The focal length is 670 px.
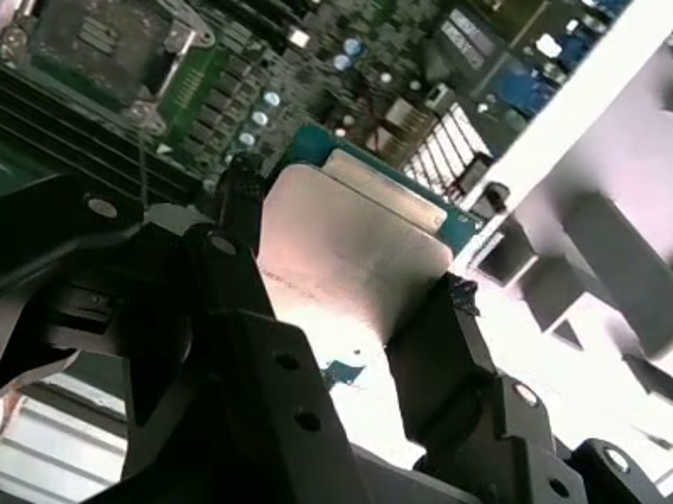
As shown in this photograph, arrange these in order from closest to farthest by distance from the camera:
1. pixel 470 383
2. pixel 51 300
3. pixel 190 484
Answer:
1. pixel 190 484
2. pixel 51 300
3. pixel 470 383

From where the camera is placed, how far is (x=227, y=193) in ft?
0.438

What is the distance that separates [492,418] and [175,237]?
0.061 metres

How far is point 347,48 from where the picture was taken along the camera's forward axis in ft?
1.136

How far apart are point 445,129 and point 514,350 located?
0.710 ft

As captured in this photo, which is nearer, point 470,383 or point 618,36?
point 470,383

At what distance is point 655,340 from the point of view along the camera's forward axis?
307mm

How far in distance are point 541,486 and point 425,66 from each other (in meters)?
0.298

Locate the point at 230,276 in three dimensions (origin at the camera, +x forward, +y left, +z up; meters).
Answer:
(0.101, 0.016, -0.004)

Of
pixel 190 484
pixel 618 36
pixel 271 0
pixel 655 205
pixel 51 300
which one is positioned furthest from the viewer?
pixel 655 205

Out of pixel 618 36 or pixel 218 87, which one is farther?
pixel 218 87

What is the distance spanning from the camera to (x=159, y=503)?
0.067 meters

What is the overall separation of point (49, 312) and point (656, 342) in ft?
0.923

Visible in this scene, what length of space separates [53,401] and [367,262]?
41.6 cm

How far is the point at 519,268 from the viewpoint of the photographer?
39.5 cm

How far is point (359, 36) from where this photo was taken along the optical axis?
1.154 feet

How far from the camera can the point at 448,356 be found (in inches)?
5.28

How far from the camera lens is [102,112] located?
1.188 ft

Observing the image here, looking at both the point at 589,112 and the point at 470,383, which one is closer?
the point at 470,383

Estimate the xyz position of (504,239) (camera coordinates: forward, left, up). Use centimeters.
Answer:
(41.1, -10.0, 0.7)

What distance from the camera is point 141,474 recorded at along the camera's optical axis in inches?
2.81

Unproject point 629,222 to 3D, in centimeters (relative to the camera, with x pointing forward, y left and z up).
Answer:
(39.0, -16.5, 1.6)

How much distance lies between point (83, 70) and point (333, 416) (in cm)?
32.2
